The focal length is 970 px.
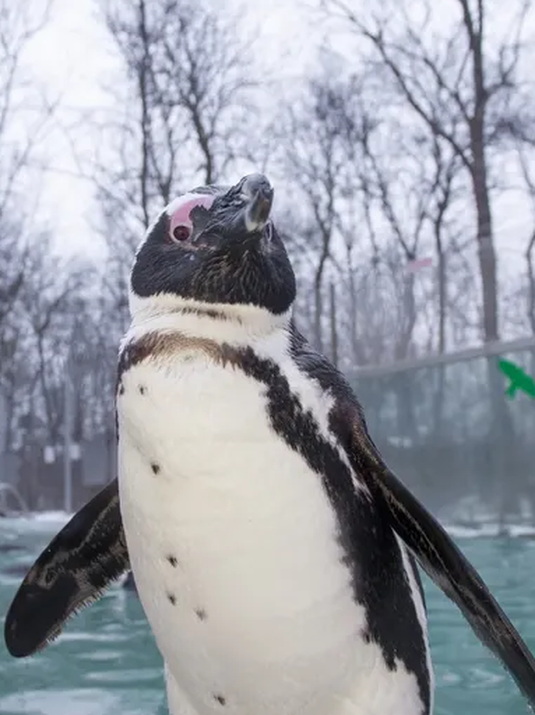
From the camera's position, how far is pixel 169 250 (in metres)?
1.24

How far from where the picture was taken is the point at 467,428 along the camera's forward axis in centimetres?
697

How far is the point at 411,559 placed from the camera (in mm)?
1424

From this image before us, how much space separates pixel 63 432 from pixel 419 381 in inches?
212

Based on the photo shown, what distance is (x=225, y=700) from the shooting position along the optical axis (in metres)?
1.26

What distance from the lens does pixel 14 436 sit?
11.9m

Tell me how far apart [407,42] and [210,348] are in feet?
35.6

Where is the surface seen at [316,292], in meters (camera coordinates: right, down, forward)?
(0.40, -0.53, 7.94)

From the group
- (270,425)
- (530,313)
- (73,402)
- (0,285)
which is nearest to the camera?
(270,425)

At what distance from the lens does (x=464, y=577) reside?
1283 millimetres

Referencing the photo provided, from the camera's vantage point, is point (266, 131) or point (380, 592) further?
point (266, 131)

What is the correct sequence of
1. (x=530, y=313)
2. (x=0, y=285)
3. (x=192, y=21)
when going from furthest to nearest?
(x=0, y=285) > (x=192, y=21) > (x=530, y=313)

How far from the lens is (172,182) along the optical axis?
13252mm

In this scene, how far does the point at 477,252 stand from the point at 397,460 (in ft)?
5.63

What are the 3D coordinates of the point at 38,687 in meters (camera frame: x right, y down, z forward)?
(-0.61, 0.89, 2.60)

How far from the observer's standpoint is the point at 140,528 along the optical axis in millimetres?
1237

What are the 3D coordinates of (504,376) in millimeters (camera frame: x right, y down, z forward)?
(1639, 130, 6696)

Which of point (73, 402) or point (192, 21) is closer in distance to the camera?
point (73, 402)

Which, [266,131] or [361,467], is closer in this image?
[361,467]

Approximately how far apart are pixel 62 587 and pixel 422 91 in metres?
10.7

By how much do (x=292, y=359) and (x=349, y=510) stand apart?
21 centimetres

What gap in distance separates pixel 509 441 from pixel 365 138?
337 inches

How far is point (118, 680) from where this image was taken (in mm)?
2670
